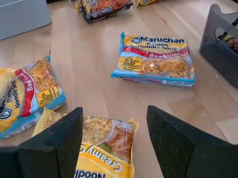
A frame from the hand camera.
(1) If the end effector should aim straight at the dark bin located at (234, 47), what in-plane move is needed? Roughly is fine. Answer in a sentence.
Solution: To face the dark bin located at (234, 47) head-on, the hand should translate 185mm to the right and 30mm up.
(2) What forward distance along the approach axis separates the fingertips from the dark bin located at (234, 47)? Roughly is fine. Answer in a sentence.
Solution: The approach depth from the fingertips to the dark bin located at (234, 47) is about 145mm.
